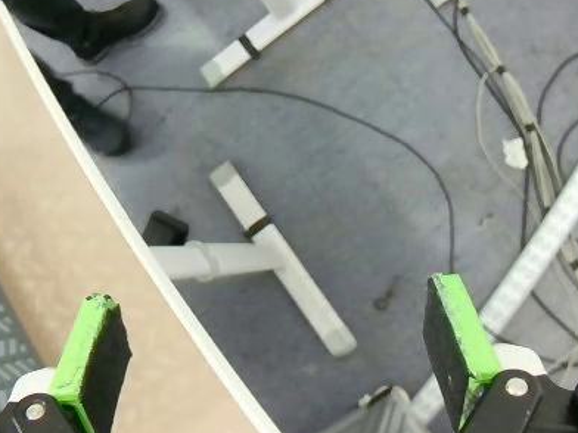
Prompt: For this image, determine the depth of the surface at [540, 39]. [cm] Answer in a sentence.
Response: From the look of it, the surface at [540, 39] is 108.5 centimetres from the camera.

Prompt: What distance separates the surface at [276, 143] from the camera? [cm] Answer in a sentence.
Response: In this image, the depth of the surface at [276, 143] is roughly 123.3 centimetres.

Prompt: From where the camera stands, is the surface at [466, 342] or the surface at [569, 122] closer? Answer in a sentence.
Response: In the comparison between the surface at [466, 342] and the surface at [569, 122], the closer to the camera is the surface at [466, 342].

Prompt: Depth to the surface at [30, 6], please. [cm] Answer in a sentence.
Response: Relative to the camera, the surface at [30, 6] sits at a depth of 104.2 centimetres.

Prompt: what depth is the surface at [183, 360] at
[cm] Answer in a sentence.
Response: Along the camera's viewing axis, the surface at [183, 360] is 31.9 centimetres out.

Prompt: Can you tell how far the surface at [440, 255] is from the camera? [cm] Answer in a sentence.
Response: Seen from the camera, the surface at [440, 255] lies at a depth of 112.5 centimetres.

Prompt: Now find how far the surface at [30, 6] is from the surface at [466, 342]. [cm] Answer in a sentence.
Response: The distance separating the surface at [466, 342] and the surface at [30, 6] is roughly 122.7 centimetres.

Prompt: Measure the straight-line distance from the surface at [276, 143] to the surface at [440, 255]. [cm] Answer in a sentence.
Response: The 3D distance between the surface at [276, 143] and the surface at [440, 255] comes to 44.9 centimetres.

